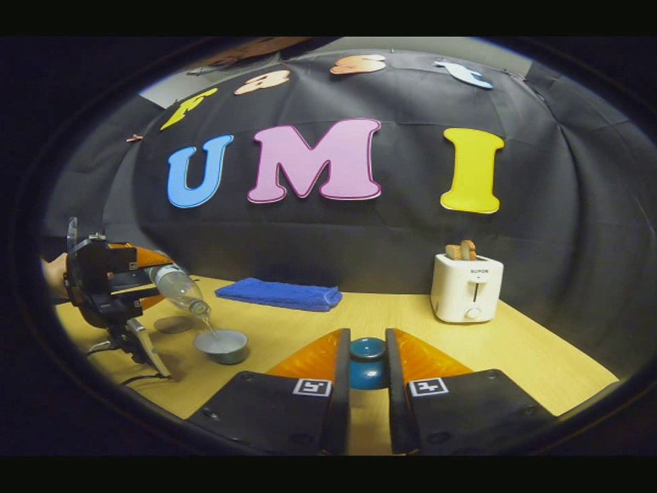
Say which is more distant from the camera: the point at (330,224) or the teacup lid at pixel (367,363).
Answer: the point at (330,224)
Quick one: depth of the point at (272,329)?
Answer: Maybe 36.3 centimeters.
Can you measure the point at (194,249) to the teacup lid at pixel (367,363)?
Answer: Around 83.7 centimeters.
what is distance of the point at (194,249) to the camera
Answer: The depth is 70.1 centimeters.
